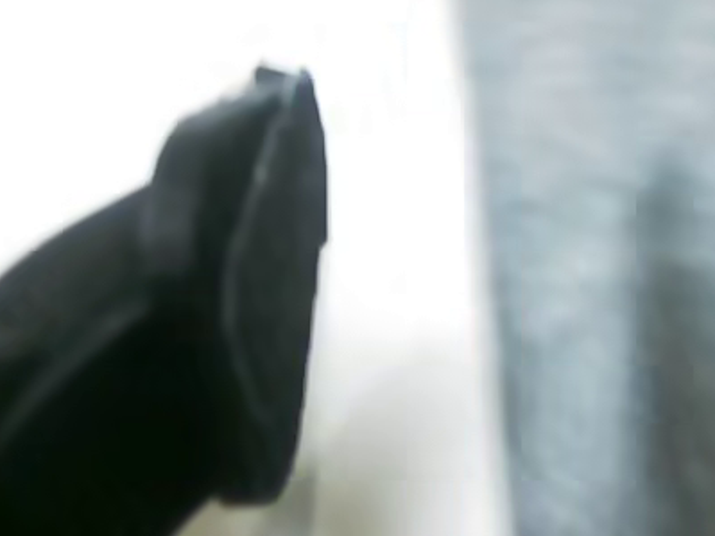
Input: Distance of the spot at (407, 183) from the lens in centimeters? A rough figure will do.
Output: 17
Input: How far apart are the spot at (76, 137) and the spot at (411, 233) in real space, point to point in centimeters? A rough figure will do.
Output: 6
Input: Tell me how far into the scene the spot at (172, 81) sits, measured from the camera. Give it in centimeters. A rough figure will do.
Output: 17
Input: Say how far the spot at (42, 149) is from the spot at (407, 183). Give it in centimeters. A rough figure will do.
Output: 6
Input: Could you work out the distance between the spot at (465, 307) and the spot at (475, 363) in centimeters? A rough figure will do.
Output: 1
Input: Depth estimate for the spot at (465, 307), please. Give it in centimeters. A rough figure will do.
Output: 16
Input: So how far away from us is the spot at (475, 363) in this picture in centimeters? A rough figure will do.
Output: 16
